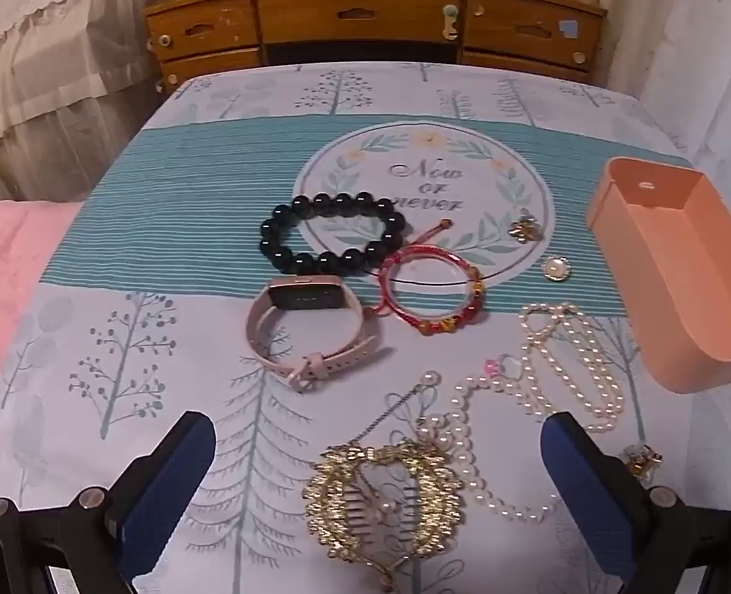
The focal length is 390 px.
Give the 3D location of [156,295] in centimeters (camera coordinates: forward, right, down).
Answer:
(24.9, -14.7, -0.1)

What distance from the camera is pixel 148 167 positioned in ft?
1.130

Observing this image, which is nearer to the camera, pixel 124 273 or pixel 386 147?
pixel 124 273

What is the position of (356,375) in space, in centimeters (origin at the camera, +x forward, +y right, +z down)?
(21.0, -0.5, 4.2)

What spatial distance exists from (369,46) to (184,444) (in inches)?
38.64

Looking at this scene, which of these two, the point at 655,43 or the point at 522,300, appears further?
the point at 655,43

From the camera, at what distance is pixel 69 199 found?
3.778ft

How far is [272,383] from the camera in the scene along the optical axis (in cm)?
20.9

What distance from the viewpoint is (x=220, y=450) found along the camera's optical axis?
0.613 feet

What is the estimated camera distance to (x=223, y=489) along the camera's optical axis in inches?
6.88

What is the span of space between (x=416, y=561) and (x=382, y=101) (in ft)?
1.336

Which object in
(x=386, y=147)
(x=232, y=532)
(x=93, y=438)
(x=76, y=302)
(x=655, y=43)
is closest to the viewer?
(x=232, y=532)

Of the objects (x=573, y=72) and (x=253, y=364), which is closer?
(x=253, y=364)

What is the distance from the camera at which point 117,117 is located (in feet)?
3.009

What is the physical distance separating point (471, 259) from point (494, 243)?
0.024 m

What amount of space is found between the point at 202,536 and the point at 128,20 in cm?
128.9

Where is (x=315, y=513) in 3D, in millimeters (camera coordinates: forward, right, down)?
(166, -24, 103)

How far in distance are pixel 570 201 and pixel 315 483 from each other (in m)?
0.280

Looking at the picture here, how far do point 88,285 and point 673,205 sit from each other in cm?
51.5

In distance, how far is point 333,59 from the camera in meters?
0.858

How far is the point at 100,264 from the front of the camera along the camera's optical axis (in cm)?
27.2

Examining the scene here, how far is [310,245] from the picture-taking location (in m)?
0.267

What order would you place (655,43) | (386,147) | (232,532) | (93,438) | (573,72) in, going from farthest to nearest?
(573,72) > (655,43) > (386,147) > (93,438) > (232,532)
